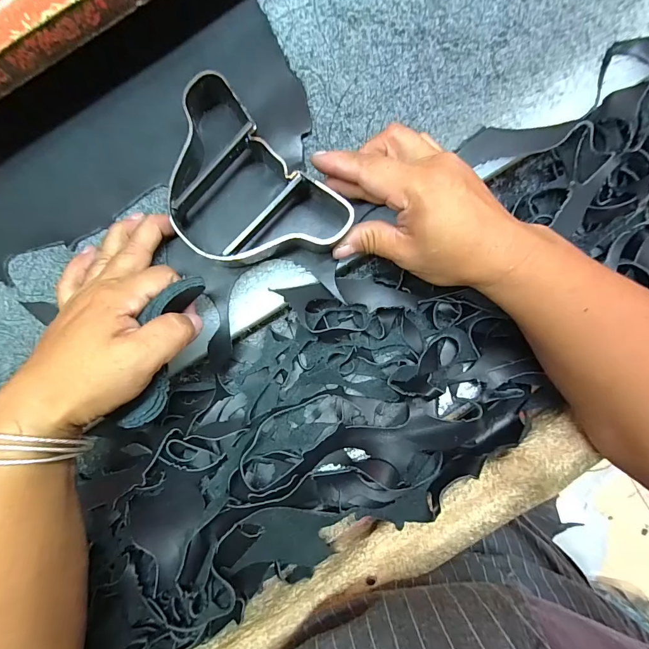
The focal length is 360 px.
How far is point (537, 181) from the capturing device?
0.33 meters

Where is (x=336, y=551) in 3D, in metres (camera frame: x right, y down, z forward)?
(0.009, 0.184, 0.280)

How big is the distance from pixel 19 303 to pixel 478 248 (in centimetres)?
32.7

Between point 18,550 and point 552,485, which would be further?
point 552,485

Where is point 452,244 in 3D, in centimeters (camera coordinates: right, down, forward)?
(7.6, -4.7, 22.3)

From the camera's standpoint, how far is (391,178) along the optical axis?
0.22 metres

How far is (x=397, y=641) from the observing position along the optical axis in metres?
0.17

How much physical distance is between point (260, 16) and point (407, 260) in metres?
0.22

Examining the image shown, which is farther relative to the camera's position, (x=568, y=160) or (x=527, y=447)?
(x=568, y=160)

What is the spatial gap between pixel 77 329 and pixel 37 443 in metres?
0.06

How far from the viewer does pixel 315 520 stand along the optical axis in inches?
10.57

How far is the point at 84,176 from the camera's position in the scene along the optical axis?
0.908 ft

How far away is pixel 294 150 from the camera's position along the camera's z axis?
0.27m

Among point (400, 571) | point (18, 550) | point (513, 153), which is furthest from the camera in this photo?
point (513, 153)

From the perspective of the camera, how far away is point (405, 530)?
26.7 cm

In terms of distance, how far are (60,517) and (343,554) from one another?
0.653 feet

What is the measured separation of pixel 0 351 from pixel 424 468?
1.122ft

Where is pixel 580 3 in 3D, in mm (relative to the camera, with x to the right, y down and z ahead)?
(191, -240, 291)

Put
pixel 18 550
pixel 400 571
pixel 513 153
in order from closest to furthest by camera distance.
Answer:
pixel 18 550 < pixel 400 571 < pixel 513 153

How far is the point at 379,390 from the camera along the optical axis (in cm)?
29.8

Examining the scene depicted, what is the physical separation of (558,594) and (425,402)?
0.16 m

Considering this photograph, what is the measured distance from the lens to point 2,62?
0.20 metres
